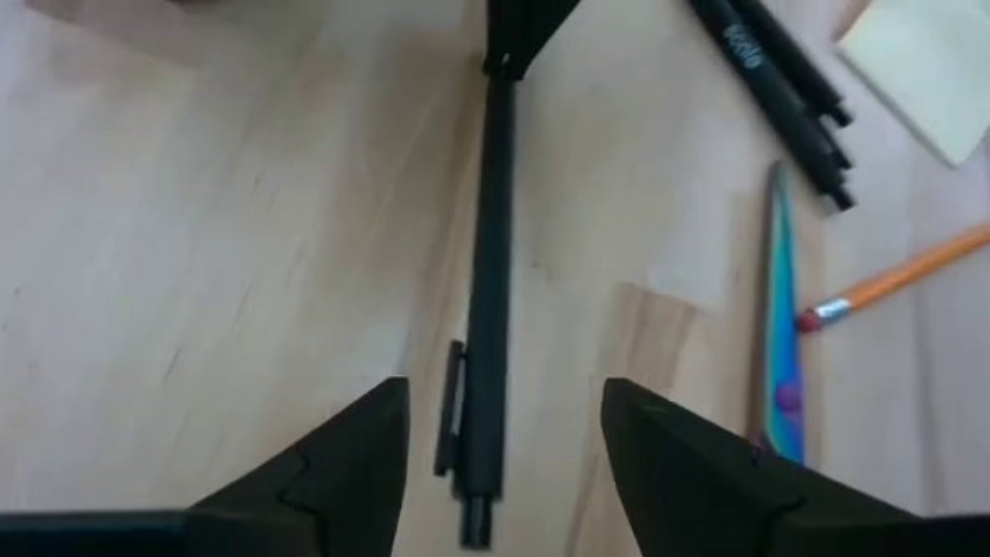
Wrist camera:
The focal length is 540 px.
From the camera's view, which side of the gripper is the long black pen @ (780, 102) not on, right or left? left
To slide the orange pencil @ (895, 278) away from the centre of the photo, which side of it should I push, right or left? left
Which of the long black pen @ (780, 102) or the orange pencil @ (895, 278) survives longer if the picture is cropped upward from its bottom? the long black pen
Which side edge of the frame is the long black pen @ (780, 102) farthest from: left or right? left
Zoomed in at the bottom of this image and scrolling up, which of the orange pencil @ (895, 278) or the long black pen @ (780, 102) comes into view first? the orange pencil
